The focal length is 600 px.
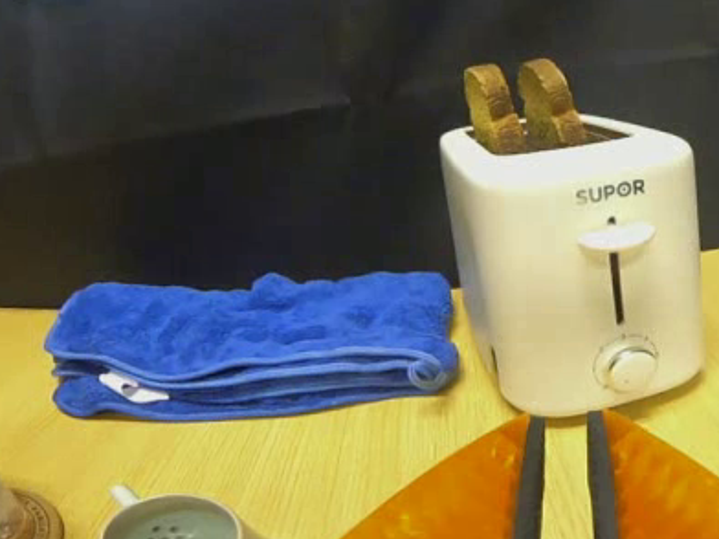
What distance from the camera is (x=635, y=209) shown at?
0.762 ft

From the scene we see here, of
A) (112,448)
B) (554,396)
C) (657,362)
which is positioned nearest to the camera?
(657,362)

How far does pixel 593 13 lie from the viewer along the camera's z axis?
396 millimetres

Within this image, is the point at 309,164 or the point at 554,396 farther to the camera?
the point at 309,164

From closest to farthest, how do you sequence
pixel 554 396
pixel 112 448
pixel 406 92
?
pixel 554 396
pixel 112 448
pixel 406 92

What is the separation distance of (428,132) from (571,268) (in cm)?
23.6

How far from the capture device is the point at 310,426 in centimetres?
33.0

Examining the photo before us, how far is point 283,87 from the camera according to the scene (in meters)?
0.43

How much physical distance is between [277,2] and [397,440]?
0.35 metres

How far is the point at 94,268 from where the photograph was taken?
522mm

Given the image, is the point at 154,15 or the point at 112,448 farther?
the point at 154,15

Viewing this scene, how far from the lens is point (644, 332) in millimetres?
256

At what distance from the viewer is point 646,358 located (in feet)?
0.83

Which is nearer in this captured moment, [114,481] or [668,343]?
[668,343]

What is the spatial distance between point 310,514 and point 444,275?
0.947 feet

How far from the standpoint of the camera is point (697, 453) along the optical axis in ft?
0.74

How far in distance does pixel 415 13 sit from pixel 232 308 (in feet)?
0.94

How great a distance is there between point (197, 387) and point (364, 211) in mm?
212

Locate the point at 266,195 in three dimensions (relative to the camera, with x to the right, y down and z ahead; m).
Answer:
(-0.076, -0.064, 0.473)

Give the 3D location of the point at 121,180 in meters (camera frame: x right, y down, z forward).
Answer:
(-0.209, -0.074, 0.476)

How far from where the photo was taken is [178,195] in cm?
47.8

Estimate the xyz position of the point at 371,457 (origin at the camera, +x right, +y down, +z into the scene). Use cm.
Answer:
(0.0, 11.0, 29.4)

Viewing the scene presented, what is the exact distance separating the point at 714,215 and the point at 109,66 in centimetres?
53.8
